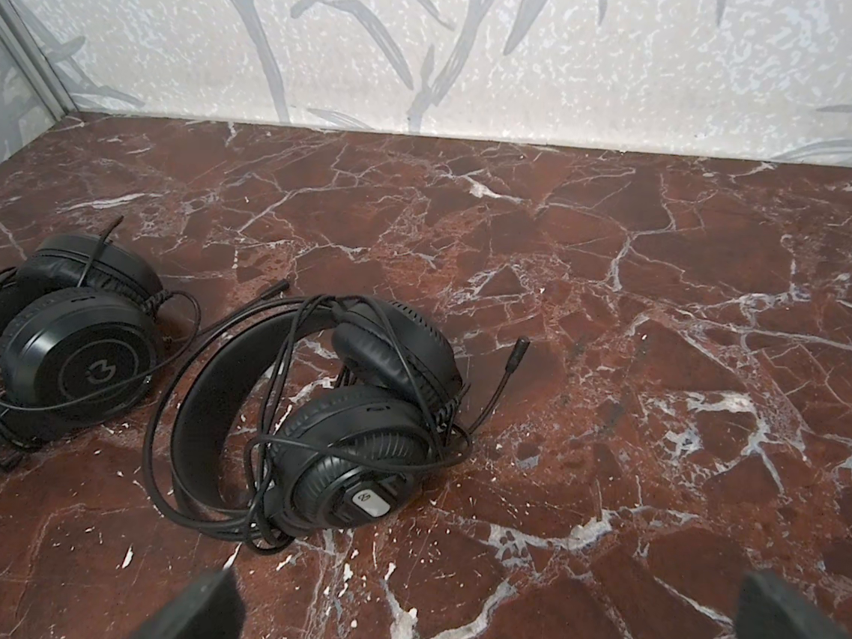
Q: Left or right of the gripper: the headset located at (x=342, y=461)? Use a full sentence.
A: With respect to the fingers, the headset located at (x=342, y=461) is located on the left.
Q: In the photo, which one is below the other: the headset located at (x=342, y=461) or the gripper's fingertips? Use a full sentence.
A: The gripper's fingertips appear below the headset located at (x=342, y=461) in the photo.
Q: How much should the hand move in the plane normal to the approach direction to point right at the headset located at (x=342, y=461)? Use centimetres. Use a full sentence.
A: In the gripper's own frame, pointing the fingers straight at the headset located at (x=342, y=461) calls for a shift of 7.6 centimetres left and 11.8 centimetres down.
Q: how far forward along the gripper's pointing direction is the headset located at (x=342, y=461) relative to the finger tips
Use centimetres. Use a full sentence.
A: The along-axis distance from the fingertips to the headset located at (x=342, y=461) works out to 16.0 centimetres.
